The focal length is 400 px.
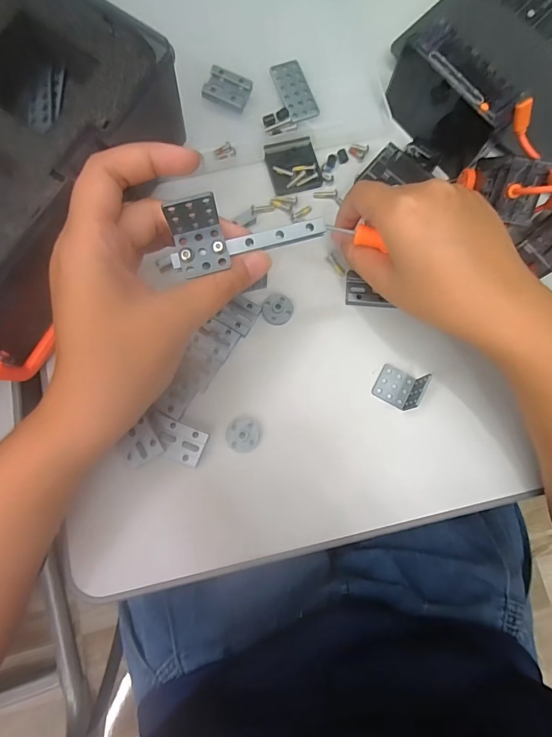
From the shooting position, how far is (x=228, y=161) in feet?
0.991

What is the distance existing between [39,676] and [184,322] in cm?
99.6

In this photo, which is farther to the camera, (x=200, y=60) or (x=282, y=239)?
(x=200, y=60)

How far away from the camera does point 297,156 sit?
30.5 cm

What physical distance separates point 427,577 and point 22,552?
35.1cm

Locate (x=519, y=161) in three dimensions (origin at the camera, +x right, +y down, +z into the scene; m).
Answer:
(0.150, -0.127, 0.245)

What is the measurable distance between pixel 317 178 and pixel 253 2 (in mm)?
160

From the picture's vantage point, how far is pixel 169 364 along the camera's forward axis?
0.194 meters

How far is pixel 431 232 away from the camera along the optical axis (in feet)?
0.682

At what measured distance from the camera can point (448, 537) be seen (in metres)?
0.404

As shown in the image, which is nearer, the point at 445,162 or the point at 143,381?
the point at 143,381

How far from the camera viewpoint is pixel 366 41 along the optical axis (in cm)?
31.8

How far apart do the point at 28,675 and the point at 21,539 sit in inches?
34.08

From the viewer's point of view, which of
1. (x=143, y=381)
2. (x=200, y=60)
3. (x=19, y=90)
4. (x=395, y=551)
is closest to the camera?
(x=143, y=381)

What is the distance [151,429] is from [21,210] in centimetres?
14.0

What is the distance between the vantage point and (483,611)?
15.26 inches

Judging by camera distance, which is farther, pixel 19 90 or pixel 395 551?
pixel 395 551

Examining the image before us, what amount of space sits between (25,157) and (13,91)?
0.269 feet

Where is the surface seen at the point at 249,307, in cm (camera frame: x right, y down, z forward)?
(-1.8, -4.2, 27.8)

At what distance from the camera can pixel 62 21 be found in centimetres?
22.3

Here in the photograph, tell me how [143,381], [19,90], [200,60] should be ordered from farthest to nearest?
[200,60] → [19,90] → [143,381]

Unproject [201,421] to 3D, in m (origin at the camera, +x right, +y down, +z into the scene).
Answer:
(-0.050, 0.036, 0.268)

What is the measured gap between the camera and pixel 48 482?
203 millimetres
